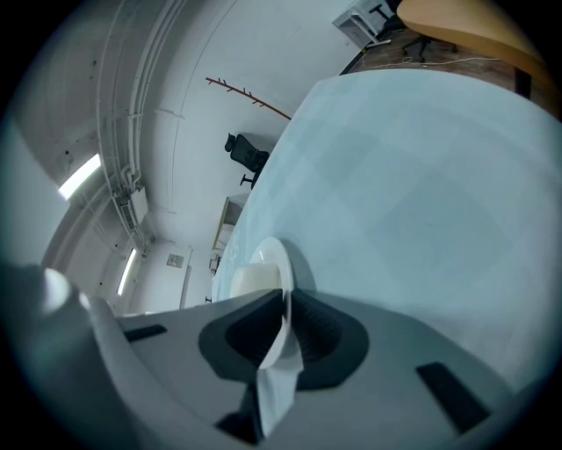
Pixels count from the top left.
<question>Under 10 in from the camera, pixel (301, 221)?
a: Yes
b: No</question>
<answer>a</answer>
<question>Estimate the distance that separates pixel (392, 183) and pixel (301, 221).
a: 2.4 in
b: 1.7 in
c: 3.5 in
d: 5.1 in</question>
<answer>c</answer>
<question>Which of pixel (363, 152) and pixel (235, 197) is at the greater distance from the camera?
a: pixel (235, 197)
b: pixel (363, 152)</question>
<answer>a</answer>
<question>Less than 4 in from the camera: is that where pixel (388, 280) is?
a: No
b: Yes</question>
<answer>b</answer>
